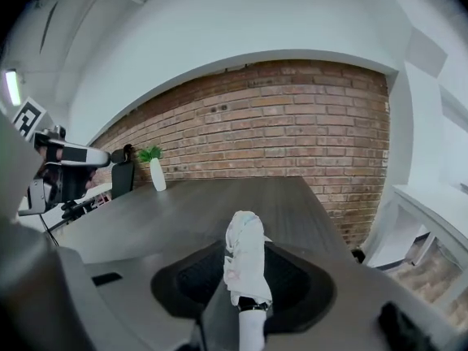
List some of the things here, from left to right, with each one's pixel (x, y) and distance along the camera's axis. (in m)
1. green plant: [145, 155], 0.621 m
2. white vase: [158, 177], 0.679 m

